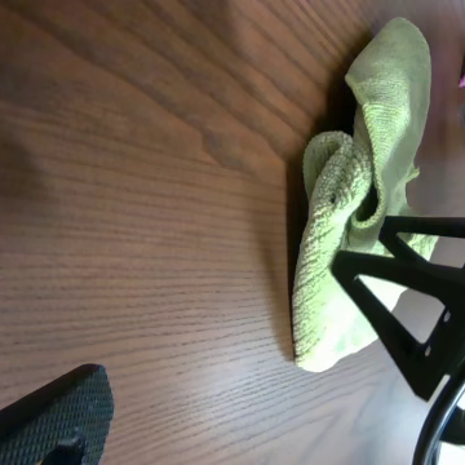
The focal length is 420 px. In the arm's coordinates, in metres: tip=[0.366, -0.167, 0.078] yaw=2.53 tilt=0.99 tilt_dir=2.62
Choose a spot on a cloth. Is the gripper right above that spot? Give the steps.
Cloth: pixel (359, 169)
Where the gripper would land: (71, 276)
Error right in the image ≈ 0.146 m
Error up in the image ≈ 0.013 m
Image right, in the arm's axes = (cos(yaw), sin(yaw)) = (cos(2.53), sin(2.53)) = (-0.819, 0.574)
Image up, in the arm's axes = (-sin(yaw), cos(yaw)) = (-0.574, -0.819)
Move = error right × image right + error up × image up = 0.146 × (-0.819, 0.574) + 0.013 × (-0.574, -0.819) = (-0.127, 0.073) m
Goal = tip + move = (0.366, -0.167) + (-0.127, 0.073) = (0.239, -0.094) m
Distance to move = √((-0.127)² + 0.073²) = 0.146 m
Lined up (within 0.02 m)? 0.146 ≥ 0.02, so no
